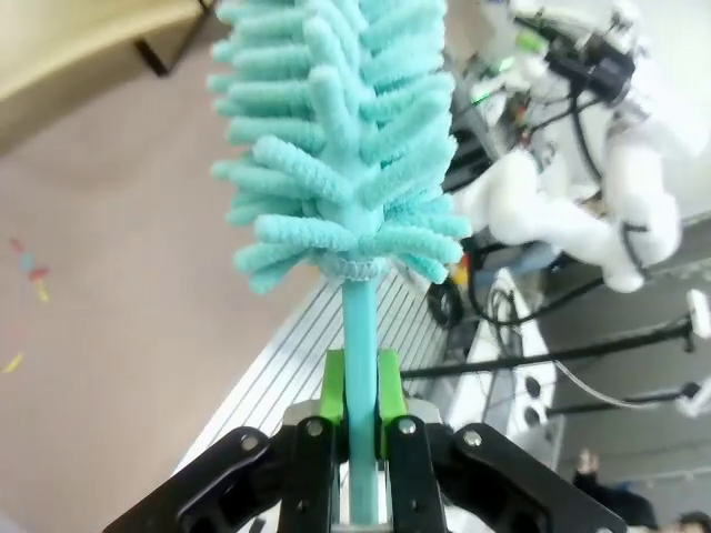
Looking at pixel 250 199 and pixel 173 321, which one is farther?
pixel 173 321

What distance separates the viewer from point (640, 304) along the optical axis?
2783 mm

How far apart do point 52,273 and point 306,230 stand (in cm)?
45.8

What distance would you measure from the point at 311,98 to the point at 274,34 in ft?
0.10

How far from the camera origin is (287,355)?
2.370 ft

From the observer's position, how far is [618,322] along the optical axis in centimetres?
281.6

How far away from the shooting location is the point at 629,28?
1.238ft

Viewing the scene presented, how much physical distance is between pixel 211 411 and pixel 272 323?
0.17 metres

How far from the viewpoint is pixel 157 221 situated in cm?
50.6

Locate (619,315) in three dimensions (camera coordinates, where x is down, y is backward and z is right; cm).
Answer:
(36.2, -285.9, 218.8)

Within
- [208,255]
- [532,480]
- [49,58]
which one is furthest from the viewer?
[208,255]

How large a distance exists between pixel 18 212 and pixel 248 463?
48.6cm

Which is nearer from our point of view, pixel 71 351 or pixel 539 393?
pixel 71 351

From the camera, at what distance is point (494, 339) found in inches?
46.22

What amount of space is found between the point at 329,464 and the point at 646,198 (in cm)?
62.0

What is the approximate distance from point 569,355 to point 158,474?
0.62 metres

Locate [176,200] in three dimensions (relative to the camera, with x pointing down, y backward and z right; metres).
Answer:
(-0.103, -0.531, -0.258)

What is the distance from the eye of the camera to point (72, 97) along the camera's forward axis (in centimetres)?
42.9

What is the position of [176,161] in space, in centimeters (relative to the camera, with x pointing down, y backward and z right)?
(-16.4, -54.0, -26.7)

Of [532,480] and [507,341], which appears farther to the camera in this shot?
[507,341]

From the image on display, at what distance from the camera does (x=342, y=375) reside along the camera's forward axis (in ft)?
0.43

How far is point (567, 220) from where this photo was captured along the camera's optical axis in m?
0.85

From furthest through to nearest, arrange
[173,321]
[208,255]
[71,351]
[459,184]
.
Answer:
1. [459,184]
2. [208,255]
3. [173,321]
4. [71,351]
